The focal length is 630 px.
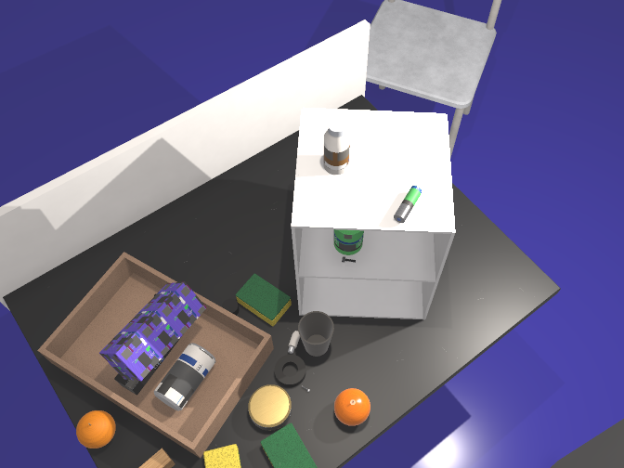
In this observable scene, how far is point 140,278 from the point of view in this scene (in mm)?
1448

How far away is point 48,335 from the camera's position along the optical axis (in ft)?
4.548

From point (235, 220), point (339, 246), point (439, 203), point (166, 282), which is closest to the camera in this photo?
point (439, 203)

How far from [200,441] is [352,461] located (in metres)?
0.892

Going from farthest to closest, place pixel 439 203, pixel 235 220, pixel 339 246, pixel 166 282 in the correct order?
pixel 235 220, pixel 166 282, pixel 339 246, pixel 439 203

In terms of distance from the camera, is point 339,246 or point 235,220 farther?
point 235,220

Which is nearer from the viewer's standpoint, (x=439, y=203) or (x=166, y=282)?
(x=439, y=203)

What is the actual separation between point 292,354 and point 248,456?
0.730ft

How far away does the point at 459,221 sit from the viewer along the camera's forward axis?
4.960 ft

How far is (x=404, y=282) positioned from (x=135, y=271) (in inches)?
23.75

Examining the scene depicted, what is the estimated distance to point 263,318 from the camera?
1385mm

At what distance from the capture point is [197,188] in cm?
157.3

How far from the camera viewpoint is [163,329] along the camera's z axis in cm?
124.0

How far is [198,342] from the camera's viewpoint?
1367mm

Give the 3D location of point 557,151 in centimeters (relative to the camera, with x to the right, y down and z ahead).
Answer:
(101.3, -33.9, 255.8)

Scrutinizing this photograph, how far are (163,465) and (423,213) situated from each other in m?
0.676

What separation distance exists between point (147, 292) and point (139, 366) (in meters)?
0.261

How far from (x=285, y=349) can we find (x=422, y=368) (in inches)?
11.59

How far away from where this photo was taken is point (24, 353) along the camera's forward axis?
2.167 meters

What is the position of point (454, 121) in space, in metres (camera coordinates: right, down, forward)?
(0.496, -0.393, 2.180)

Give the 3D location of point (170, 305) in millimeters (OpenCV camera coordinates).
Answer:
(-275, 140, 1254)

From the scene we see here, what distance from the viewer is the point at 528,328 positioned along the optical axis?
7.115ft
